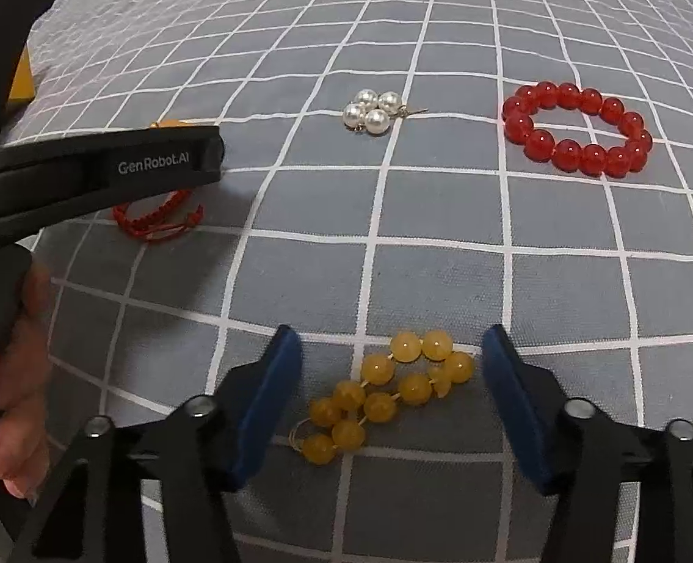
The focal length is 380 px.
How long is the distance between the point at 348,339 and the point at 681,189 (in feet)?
0.563

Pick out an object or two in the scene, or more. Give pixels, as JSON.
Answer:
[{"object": "yellow bead bracelet", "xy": [385, 396]}]

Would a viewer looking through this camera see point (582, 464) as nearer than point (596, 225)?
Yes

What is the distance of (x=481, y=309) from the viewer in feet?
0.392

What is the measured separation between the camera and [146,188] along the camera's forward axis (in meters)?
0.107

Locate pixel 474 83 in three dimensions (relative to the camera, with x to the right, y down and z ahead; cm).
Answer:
(6.7, -10.5, 17.3)

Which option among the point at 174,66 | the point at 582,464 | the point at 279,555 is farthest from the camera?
the point at 174,66

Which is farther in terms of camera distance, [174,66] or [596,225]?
[174,66]

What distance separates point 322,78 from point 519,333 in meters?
0.169

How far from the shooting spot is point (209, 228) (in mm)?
149

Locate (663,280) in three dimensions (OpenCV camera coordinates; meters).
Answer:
(0.124, 0.004, 0.110)

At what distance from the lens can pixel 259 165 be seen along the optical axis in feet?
0.535

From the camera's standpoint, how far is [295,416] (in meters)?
0.115

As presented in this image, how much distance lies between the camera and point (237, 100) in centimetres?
19.3

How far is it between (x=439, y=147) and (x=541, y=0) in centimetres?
23.2

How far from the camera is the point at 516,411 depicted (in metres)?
0.081

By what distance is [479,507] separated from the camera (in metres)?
0.095

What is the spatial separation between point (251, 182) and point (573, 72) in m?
0.198
